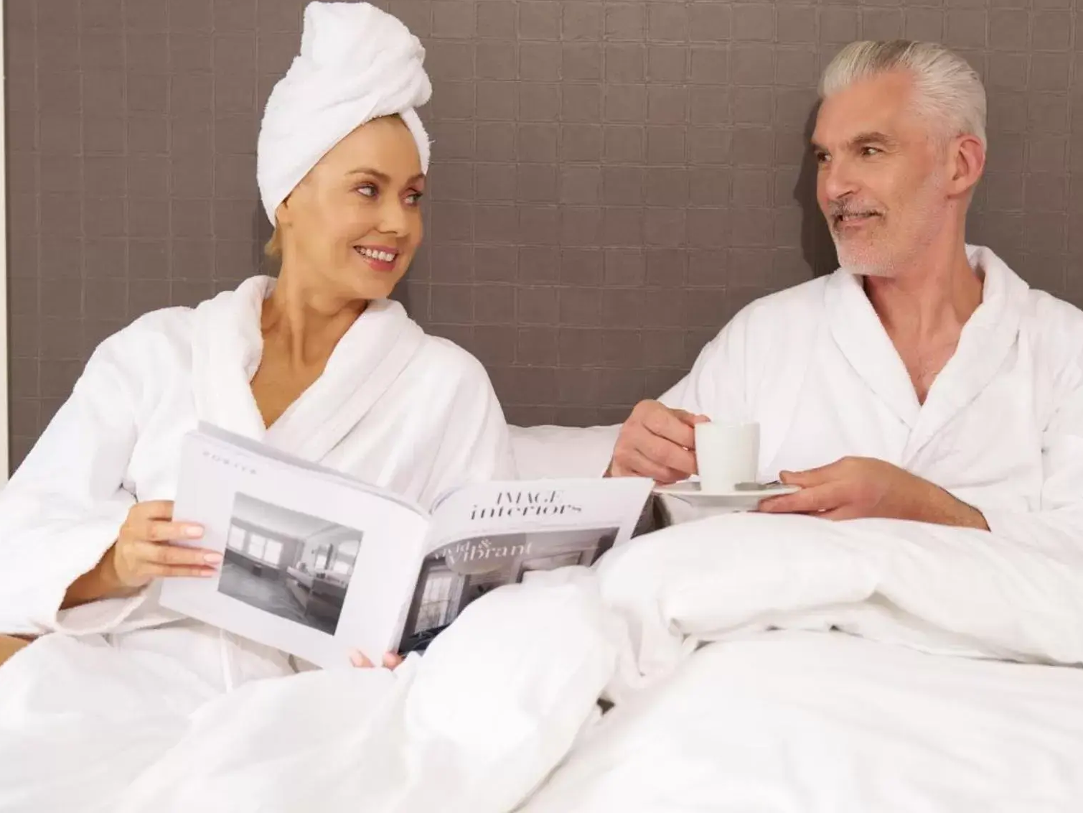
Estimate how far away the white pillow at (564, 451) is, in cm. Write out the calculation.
Edge pixels: (510, 438), (617, 437)
True span ≈ 17.7 cm
Span in pixels = √((617 − 510)² + (438 − 437)²) = 107 px
Focal length ≈ 1280 px
Distance from the camera = focal length × true span ÷ span in pixels = 1280 × 17.7 ÷ 107 = 211.7 cm
